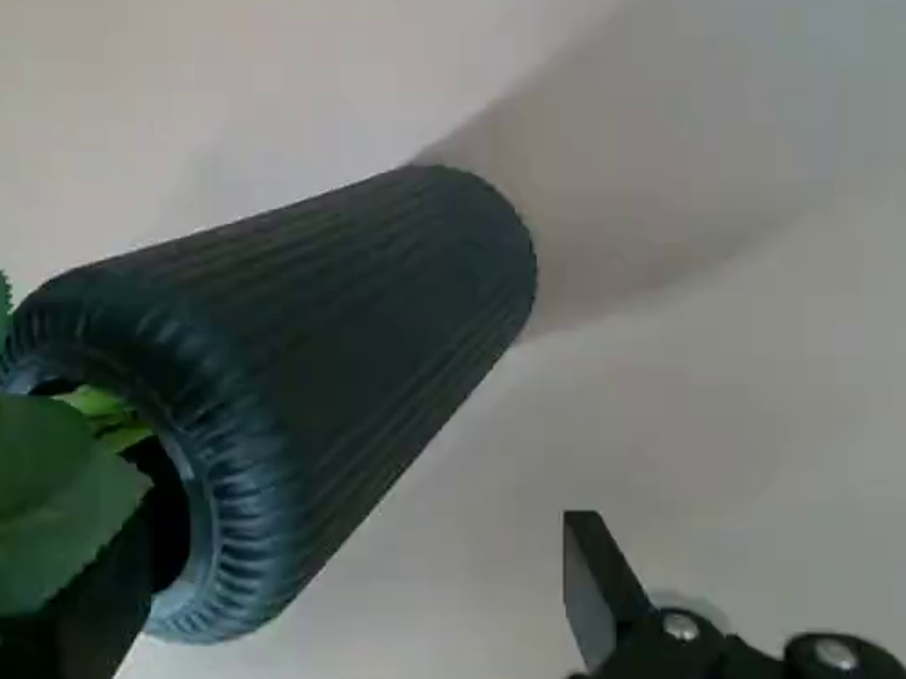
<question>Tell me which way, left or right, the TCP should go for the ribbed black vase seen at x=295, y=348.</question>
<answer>Left</answer>
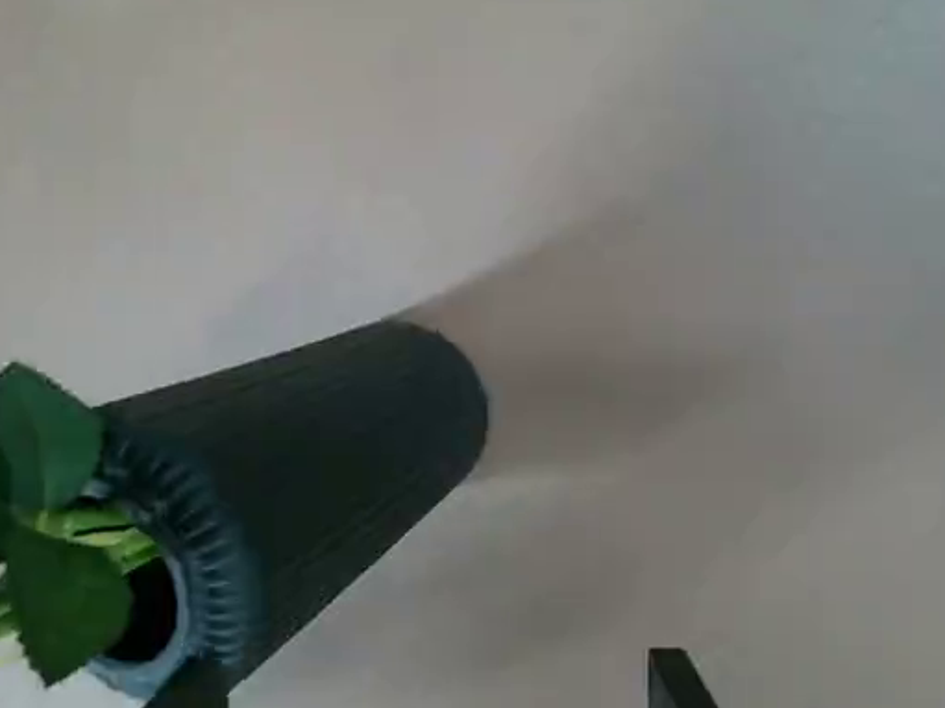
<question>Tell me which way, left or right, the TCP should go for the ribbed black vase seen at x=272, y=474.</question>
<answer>Left</answer>
